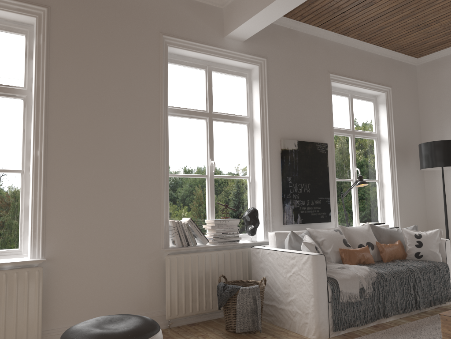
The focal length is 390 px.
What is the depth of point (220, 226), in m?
3.789
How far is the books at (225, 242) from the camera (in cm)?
377.6
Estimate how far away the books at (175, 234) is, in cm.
352.8
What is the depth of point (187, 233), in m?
3.529
